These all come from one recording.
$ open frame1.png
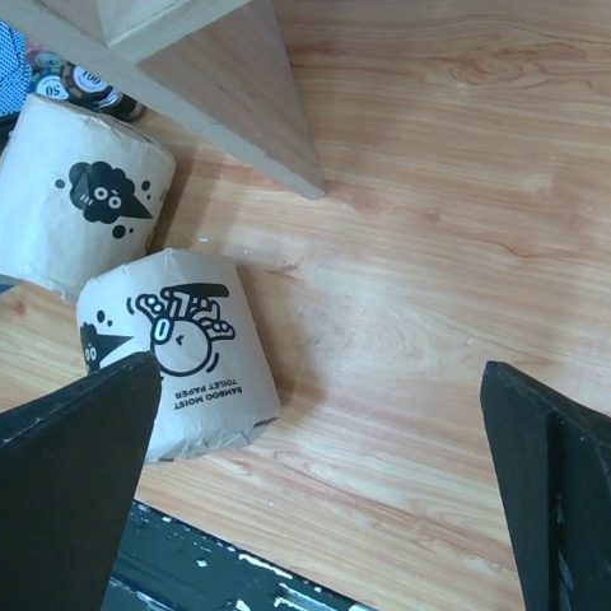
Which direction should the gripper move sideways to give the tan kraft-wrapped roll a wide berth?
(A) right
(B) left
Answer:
(A) right
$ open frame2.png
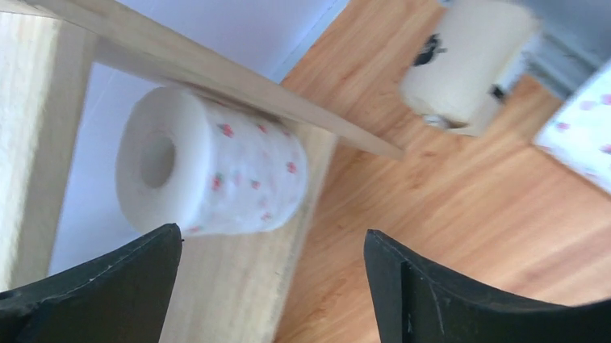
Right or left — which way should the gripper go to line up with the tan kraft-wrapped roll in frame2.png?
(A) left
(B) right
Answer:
(B) right
